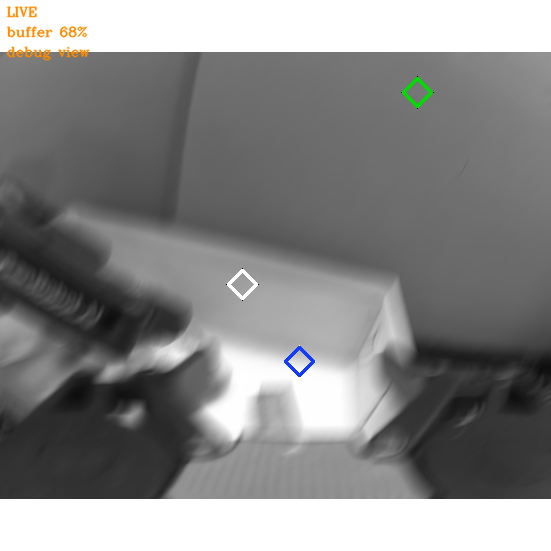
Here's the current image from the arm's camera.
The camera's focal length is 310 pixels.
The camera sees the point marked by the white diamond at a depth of 228 millimetres.
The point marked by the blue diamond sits 251 millimetres from the camera.
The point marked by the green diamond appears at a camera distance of 175 millimetres.
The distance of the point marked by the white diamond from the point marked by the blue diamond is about 81 millimetres.
